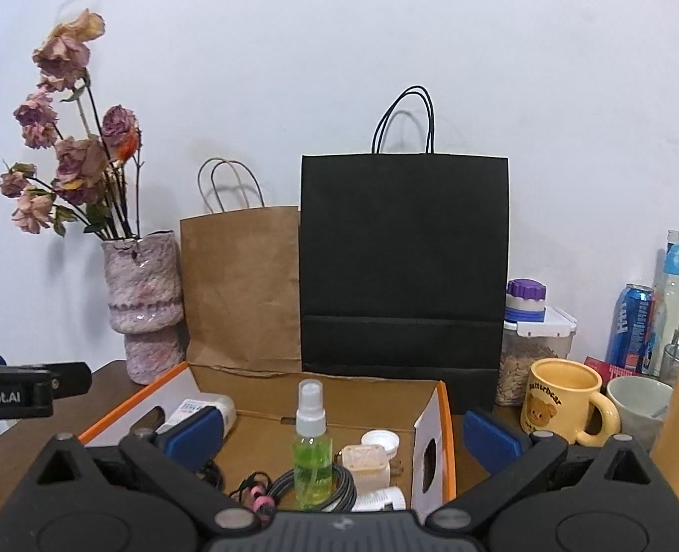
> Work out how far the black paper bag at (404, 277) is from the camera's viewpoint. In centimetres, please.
43.3 cm
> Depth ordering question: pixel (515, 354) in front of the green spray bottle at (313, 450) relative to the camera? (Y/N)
N
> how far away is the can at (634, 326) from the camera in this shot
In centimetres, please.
44.0 cm
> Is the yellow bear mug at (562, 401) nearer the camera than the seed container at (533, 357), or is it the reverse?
The yellow bear mug
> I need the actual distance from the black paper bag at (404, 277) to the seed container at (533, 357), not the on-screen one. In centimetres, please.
20.2 cm
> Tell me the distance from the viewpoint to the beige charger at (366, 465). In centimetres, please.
30.0 cm
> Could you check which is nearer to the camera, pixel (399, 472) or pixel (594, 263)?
Pixel (399, 472)
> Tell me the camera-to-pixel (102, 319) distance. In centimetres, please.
66.1 cm
